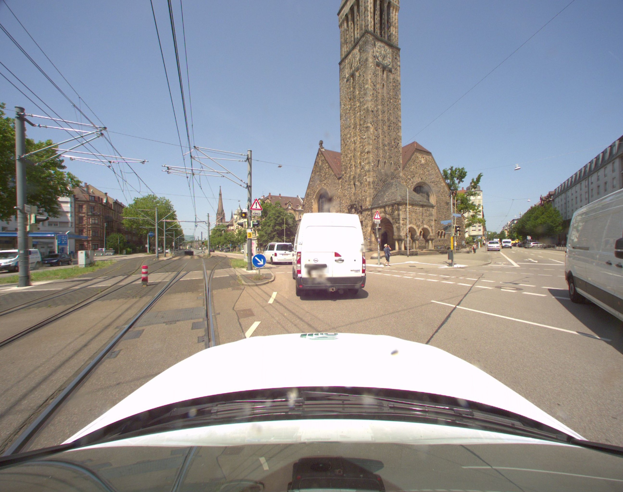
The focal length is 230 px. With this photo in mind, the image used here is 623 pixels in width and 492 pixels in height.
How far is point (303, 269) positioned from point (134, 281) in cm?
915

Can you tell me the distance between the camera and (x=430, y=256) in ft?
90.0

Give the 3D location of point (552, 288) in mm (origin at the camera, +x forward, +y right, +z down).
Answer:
(8251, 8367, 1528)

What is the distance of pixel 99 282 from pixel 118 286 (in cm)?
255

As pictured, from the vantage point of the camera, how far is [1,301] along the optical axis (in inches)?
276

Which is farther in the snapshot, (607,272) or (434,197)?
(434,197)

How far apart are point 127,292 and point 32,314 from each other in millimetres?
2488

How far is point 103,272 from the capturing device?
15589 millimetres

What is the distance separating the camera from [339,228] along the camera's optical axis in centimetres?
645

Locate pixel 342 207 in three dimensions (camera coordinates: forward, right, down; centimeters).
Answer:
(3998, 453, -633)

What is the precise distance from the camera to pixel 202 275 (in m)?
12.7

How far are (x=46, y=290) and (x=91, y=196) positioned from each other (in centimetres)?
8295

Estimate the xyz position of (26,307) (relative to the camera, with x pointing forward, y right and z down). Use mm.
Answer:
(6193, -7688, 1648)

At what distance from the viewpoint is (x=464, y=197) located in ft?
214

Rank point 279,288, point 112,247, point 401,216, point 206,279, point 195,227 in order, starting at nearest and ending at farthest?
1. point 279,288
2. point 206,279
3. point 401,216
4. point 195,227
5. point 112,247

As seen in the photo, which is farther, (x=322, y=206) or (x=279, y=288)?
(x=322, y=206)

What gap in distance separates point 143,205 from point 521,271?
94241 millimetres

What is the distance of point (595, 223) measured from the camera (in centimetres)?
483

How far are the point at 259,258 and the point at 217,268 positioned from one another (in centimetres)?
795

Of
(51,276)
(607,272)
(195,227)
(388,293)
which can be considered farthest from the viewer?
(195,227)

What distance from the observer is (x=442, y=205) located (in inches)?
1766

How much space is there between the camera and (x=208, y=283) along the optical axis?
9.94 meters

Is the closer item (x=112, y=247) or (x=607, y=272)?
(x=607, y=272)
